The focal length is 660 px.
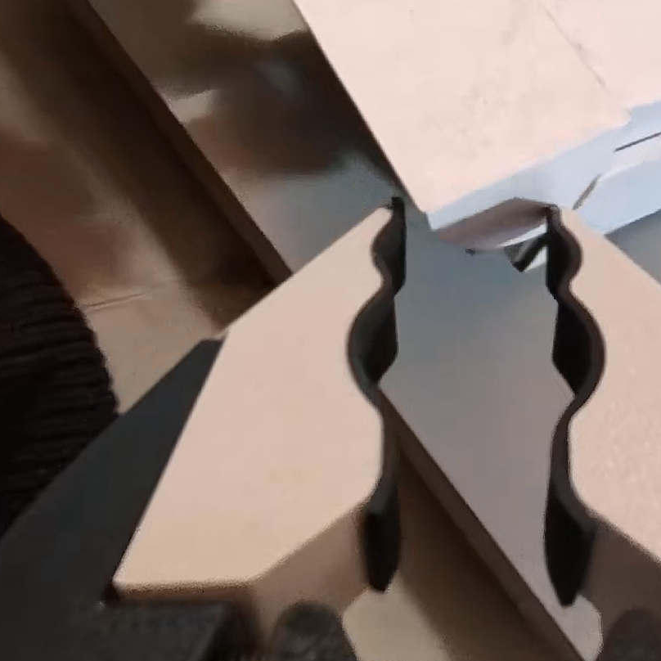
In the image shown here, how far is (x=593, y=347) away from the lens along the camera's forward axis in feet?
0.296

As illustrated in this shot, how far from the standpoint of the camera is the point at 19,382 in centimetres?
19.5

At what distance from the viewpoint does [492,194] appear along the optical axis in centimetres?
12.7

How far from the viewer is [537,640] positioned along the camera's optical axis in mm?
227

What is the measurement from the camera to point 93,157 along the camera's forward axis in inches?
11.54

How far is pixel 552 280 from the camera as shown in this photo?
11.8 cm

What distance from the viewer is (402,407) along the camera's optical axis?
193 mm

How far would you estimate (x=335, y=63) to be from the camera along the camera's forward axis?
0.134 metres

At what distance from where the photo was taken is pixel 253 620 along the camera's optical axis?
0.069m

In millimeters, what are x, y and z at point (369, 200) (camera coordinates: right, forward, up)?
(15, 212, 43)
